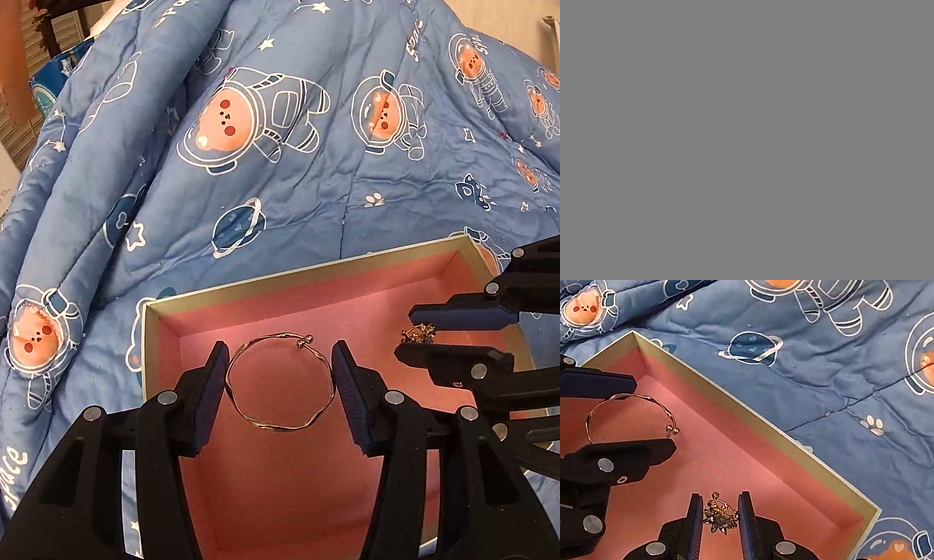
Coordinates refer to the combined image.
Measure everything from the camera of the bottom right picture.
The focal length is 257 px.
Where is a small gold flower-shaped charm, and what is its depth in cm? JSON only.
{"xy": [719, 520], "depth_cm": 15.0}
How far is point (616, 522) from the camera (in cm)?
15.1
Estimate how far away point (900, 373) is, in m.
0.159
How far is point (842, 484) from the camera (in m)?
0.111
